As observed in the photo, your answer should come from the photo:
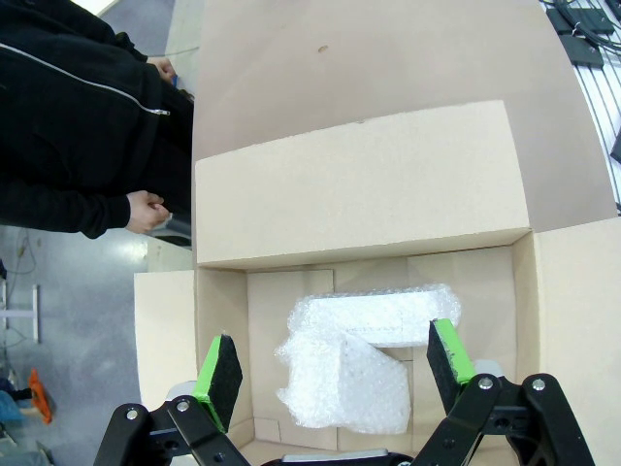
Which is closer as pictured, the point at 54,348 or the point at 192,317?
the point at 192,317

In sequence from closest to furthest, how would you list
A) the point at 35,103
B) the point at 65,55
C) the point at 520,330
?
the point at 520,330
the point at 35,103
the point at 65,55

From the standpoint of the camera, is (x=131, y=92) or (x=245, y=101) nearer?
(x=245, y=101)

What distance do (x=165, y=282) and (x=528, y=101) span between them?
51.0cm

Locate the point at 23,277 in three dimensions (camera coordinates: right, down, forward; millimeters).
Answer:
(-2548, 355, 2389)

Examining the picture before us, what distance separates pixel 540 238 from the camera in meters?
0.260

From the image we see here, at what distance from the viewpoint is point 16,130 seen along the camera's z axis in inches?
15.71

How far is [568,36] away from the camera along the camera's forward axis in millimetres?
448

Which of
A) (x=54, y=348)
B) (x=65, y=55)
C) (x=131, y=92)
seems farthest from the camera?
(x=54, y=348)

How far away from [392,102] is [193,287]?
13.37 inches

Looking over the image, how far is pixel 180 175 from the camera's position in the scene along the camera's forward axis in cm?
76.8

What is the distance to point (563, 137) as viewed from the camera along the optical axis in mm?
343

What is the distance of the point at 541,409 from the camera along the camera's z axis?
2.84 inches

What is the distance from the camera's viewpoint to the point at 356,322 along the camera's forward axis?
33.4cm

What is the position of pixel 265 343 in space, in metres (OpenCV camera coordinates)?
(-0.058, 0.141, 0.452)

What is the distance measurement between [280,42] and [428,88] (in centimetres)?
25.4

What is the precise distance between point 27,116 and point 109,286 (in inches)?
67.65

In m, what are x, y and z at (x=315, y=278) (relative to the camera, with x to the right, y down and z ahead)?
(0.008, 0.051, 0.436)

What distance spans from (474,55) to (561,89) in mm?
127

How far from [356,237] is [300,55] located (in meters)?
0.334

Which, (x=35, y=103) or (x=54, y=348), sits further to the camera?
(x=54, y=348)

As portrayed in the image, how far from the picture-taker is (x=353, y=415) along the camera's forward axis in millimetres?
266

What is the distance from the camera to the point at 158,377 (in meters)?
0.394
